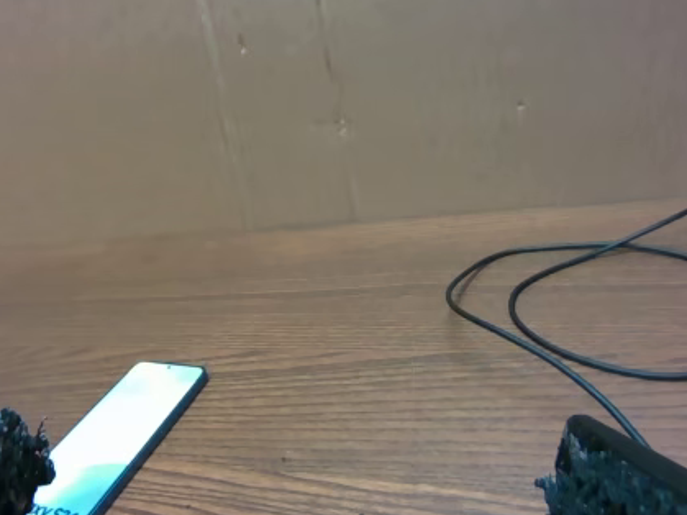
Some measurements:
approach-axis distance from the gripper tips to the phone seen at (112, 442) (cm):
20.9
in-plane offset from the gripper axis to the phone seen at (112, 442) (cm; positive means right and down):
[-13.5, 20.9]
